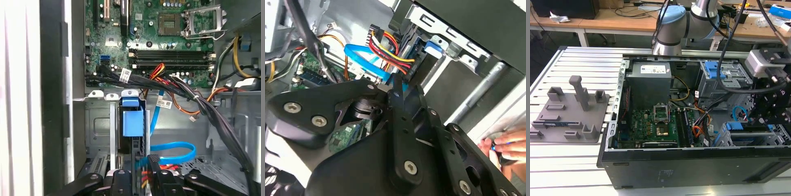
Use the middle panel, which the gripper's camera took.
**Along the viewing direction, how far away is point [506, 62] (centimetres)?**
13.9 centimetres.

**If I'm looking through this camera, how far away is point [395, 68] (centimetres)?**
16.9 centimetres.

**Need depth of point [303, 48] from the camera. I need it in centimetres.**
27.0 centimetres.

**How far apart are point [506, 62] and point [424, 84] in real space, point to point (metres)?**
0.076 metres.

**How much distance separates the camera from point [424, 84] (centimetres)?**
17.2 centimetres.

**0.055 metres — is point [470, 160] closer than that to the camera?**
No.

